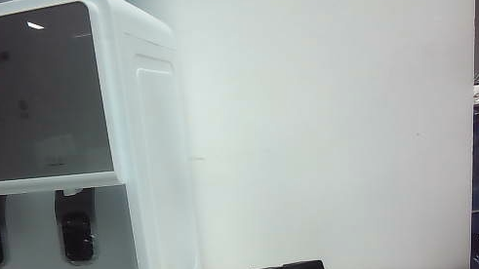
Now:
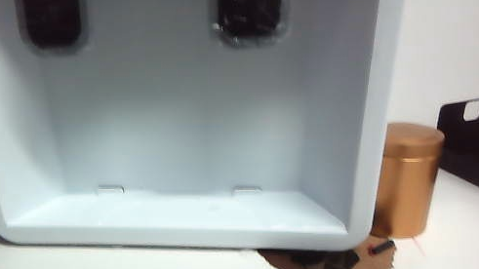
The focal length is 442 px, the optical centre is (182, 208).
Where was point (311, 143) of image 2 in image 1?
out of view
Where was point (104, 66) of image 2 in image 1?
[24, 267]
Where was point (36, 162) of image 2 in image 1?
out of view
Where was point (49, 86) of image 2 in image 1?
out of view
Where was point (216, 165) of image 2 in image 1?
out of view
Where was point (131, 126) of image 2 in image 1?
out of view
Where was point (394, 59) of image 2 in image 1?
out of view
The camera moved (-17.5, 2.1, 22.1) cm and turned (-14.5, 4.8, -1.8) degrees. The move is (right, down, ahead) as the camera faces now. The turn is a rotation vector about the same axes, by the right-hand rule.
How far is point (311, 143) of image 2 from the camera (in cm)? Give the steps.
In image 1: out of view, so can't triangulate
Depth by eye ≈ 27.4 cm
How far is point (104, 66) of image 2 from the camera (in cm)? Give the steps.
In image 1: (24, 267)
Lens distortion: small
Without the rotation = (24, 267) rotated by (14.5, -4.8, 1.8) degrees = (-19, 149)
Disparity in x = -19 - 104 = -123 px
Pixels from centre = -19 - 182 = -201 px
Depth = (focal length * move right - pixels from centre * move ahead) / disparity = (442 * (-17.5) - (-201) * 22.1) / (-123) = (-7735 - (-4442.1)) / (-123) = -3292.9 / (-123) = 26.8 cm
